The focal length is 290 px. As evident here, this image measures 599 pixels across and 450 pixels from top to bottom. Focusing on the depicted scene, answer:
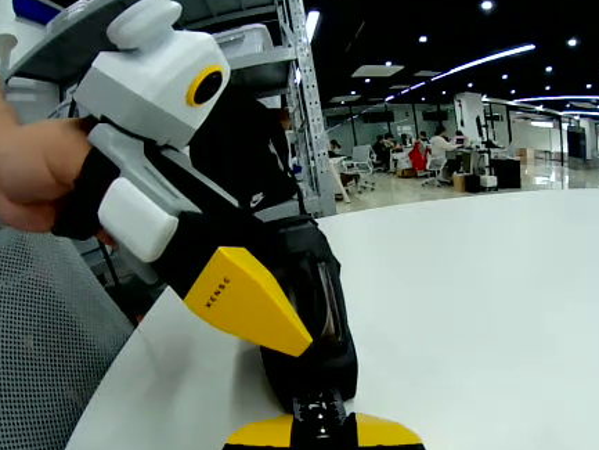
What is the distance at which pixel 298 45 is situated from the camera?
2.794 ft

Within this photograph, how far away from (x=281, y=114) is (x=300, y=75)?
0.254m

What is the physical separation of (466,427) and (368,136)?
20.259ft

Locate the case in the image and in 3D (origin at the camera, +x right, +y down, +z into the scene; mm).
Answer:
[309,301], at (4, 32, 119)

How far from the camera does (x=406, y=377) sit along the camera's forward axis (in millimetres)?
132

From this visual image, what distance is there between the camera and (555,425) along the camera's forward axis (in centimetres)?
6.8

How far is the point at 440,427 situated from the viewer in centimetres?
9.5

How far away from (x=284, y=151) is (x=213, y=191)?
93.2cm

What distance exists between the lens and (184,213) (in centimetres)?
9.5

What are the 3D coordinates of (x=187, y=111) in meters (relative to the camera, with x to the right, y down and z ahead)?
(-0.063, -0.065, 0.148)

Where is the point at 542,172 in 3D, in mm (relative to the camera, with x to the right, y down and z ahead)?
(4281, -1197, 3893)

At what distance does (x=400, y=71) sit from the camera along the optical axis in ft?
16.356

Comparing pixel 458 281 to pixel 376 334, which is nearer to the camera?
pixel 376 334

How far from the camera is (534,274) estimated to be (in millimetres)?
196

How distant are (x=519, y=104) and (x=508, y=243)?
6778 mm

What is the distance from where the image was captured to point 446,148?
427.3cm

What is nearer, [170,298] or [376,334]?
[376,334]

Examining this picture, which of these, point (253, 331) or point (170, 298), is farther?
point (170, 298)
